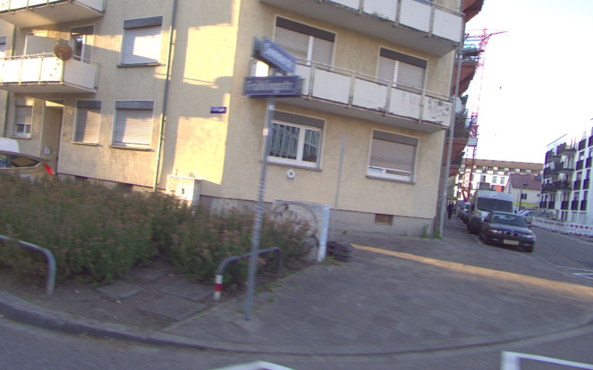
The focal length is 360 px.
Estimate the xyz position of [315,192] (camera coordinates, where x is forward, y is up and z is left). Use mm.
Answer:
(12205, -233, -652)

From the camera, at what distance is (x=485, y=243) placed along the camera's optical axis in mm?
15187

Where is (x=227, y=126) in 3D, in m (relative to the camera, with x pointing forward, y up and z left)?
(11.08, 1.69, 2.07)

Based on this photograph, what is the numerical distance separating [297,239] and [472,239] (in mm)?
12912

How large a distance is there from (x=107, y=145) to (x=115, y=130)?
60cm

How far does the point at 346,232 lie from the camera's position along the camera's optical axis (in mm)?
11846

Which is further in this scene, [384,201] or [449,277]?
[384,201]

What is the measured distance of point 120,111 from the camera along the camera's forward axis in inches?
529

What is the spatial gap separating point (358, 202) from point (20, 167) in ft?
34.9

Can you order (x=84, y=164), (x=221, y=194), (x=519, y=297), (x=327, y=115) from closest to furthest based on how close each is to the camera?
(x=519, y=297)
(x=221, y=194)
(x=327, y=115)
(x=84, y=164)

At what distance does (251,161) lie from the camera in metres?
11.4

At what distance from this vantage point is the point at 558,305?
6.18 m

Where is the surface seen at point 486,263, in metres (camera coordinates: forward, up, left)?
(9.76, -2.05, -5.14)

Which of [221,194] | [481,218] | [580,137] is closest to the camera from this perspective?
[221,194]

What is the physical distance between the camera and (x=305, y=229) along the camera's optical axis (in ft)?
23.2

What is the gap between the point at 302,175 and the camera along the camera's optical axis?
39.3 feet

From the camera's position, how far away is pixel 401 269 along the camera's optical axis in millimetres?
7500

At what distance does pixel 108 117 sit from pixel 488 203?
19444 mm

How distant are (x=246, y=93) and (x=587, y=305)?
6897 mm

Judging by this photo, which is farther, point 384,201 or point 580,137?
point 580,137

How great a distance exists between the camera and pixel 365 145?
12770 millimetres

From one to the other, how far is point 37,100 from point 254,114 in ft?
35.0

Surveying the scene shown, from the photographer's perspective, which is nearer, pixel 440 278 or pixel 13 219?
pixel 13 219
